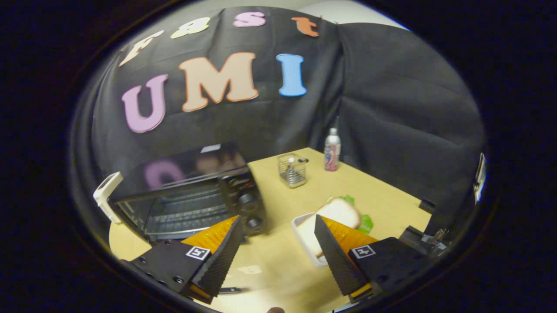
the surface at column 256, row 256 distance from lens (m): 0.23
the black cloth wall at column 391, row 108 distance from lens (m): 0.58
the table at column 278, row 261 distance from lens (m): 0.22
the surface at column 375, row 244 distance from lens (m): 0.06
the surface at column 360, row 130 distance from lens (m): 0.83
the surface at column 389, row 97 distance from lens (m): 0.56
